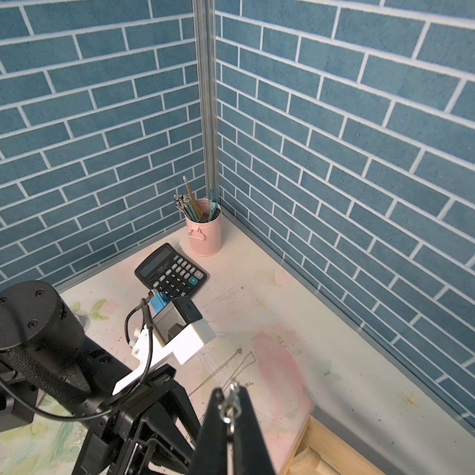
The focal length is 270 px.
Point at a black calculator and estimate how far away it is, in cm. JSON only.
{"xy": [168, 272], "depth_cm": 67.1}
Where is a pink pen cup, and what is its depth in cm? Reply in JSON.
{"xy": [204, 233], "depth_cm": 67.3}
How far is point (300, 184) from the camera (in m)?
0.577
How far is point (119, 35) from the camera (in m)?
0.504
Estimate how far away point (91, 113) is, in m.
0.546
